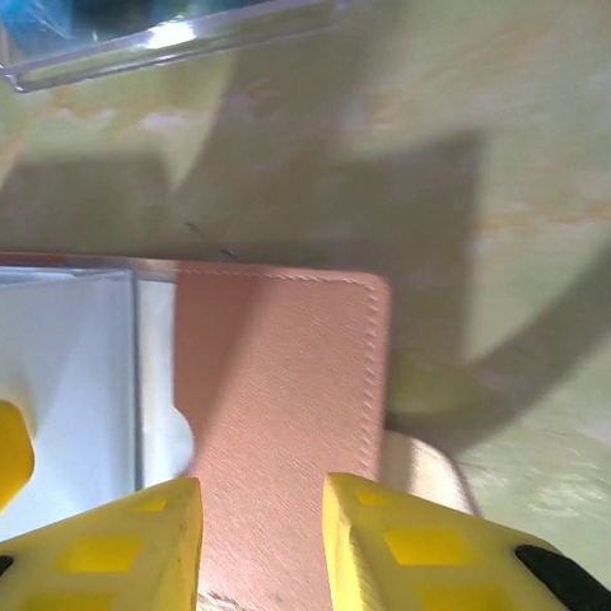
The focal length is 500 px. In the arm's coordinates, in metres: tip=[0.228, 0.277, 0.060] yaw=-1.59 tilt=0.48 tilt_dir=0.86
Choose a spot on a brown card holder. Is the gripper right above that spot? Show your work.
Brown card holder: at (279, 353)
Going straight down, the gripper lands at: (311, 435)
Offset right in the image ≈ -0.008 m
Offset up in the image ≈ 0.020 m
Image right, in the arm's axes = (cos(yaw), sin(yaw)) = (cos(-1.59), sin(-1.59)) = (-0.019, -1.000)
Image up, in the arm's axes = (-sin(yaw), cos(yaw)) = (1.000, -0.019)
Move = offset right · image right + offset up · image up = -0.008 · (-0.019, -1.000) + 0.020 · (1.000, -0.019) = (0.020, 0.008) m
Goal = tip + move = (0.228, 0.277) + (0.020, 0.008) = (0.248, 0.285) m
Length of the move = √(0.020² + 0.008²) = 0.022 m
Lined up (within 0.02 m)? 0.022 ≥ 0.02, so no
